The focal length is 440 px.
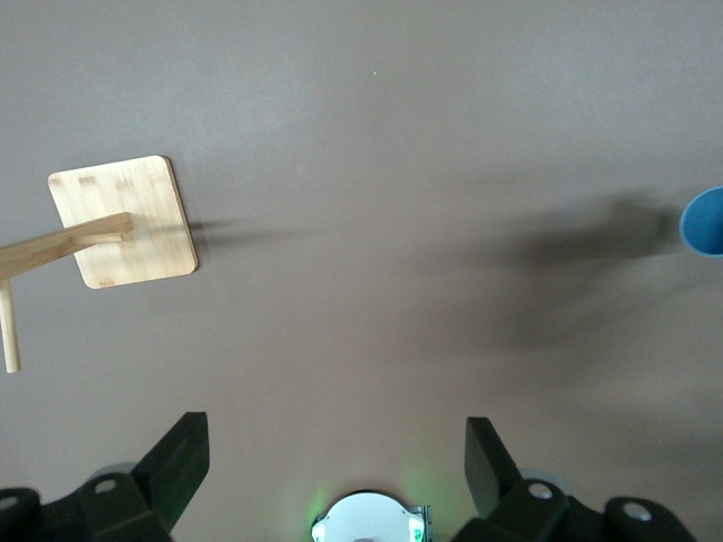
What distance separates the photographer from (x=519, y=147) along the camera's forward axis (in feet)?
1.849

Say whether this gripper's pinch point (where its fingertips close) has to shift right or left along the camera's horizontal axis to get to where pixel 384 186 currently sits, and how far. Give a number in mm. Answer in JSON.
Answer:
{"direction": "right", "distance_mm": 36}

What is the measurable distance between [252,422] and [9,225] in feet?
1.440

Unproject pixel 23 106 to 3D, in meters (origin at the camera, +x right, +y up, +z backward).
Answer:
(-0.429, 0.213, -0.546)

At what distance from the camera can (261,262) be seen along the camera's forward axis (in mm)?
607

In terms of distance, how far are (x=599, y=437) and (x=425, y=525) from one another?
320mm

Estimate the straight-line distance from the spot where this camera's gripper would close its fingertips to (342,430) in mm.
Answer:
556

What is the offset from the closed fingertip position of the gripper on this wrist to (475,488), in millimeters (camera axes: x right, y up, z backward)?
(44, -4, 30)

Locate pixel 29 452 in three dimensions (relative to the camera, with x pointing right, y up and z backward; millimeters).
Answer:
(-539, -284, -699)

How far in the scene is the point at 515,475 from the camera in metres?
0.116

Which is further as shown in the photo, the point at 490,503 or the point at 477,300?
the point at 477,300

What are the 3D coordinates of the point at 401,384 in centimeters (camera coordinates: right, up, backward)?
(5.5, -16.5, -66.5)

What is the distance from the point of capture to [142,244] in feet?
1.921

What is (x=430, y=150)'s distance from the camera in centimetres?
56.4

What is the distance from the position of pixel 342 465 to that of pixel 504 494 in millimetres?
651

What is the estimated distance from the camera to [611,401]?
0.677 m

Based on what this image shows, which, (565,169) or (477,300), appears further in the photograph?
(477,300)

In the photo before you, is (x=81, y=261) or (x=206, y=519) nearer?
(x=81, y=261)

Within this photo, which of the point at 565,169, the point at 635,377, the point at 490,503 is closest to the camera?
the point at 490,503

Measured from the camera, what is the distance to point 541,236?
59.8cm

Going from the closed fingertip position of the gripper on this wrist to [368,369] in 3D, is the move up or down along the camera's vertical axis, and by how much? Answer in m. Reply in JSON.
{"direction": "down", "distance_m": 0.079}

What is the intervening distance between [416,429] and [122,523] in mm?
647

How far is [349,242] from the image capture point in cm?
59.9

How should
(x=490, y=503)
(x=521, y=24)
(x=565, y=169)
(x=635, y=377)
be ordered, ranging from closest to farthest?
(x=490, y=503), (x=521, y=24), (x=565, y=169), (x=635, y=377)

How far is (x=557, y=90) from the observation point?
0.543 metres

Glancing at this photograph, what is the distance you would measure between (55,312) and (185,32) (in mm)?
430

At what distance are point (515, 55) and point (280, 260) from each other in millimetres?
397
